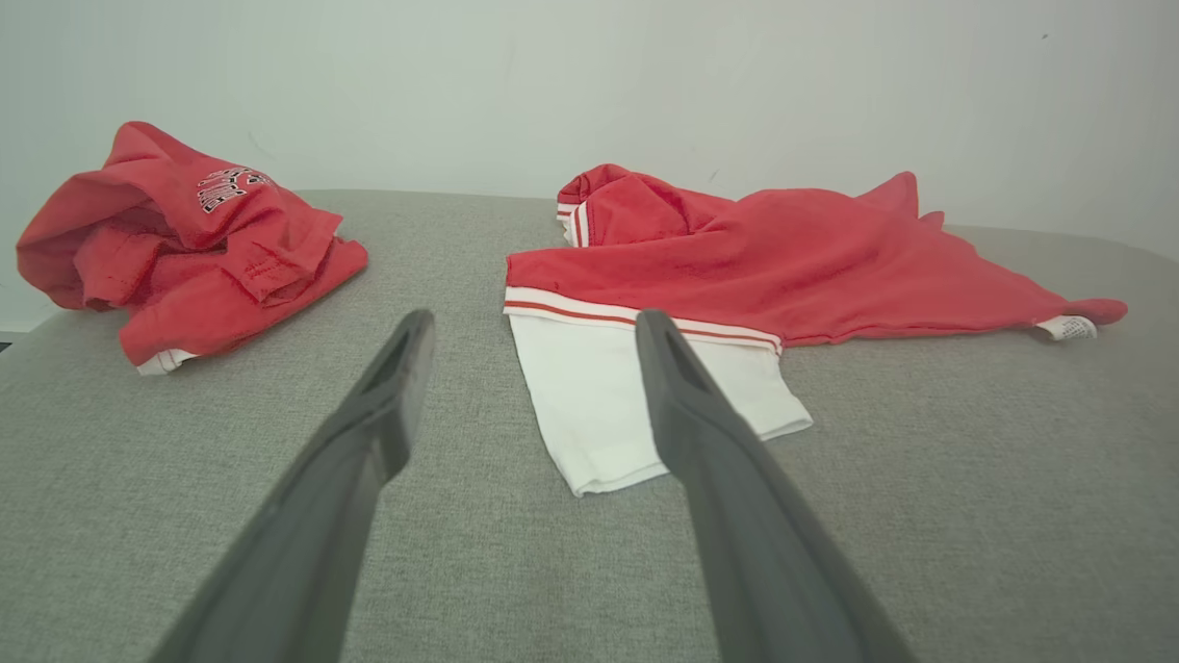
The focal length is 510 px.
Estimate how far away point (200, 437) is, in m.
0.249
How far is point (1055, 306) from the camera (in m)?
0.329
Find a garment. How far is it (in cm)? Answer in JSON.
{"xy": [785, 269], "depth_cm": 34.4}
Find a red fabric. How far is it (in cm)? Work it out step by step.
Position in the image: (170, 237)
Edge pixels: (86, 173), (277, 321)
Apparent size = sqrt((277 - 86)^2 + (321 - 173)^2) = 242 px
Physical size ≈ 13.0 cm
Depth = focal length * physical size / apparent size = 510 * 13.0 / 242 = 27.4 cm
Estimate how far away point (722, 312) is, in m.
0.314
